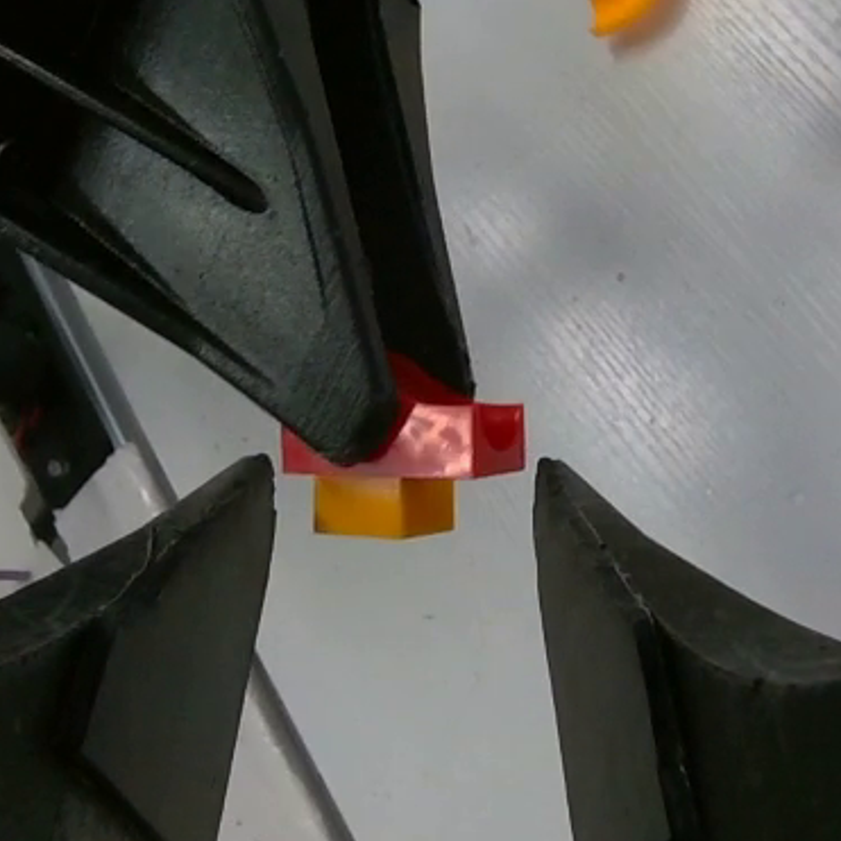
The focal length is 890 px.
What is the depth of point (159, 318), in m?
0.13
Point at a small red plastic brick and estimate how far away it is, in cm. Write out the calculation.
Location: (447, 434)
Opposite edges: (403, 359), (403, 477)
Size in pixels = 477 - 359 = 118 px
True size ~ 1.7 cm
Depth = focal length * true size / size in pixels = 890 * 1.7 / 118 = 12.8 cm
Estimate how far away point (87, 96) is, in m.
0.13
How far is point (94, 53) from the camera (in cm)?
13.5
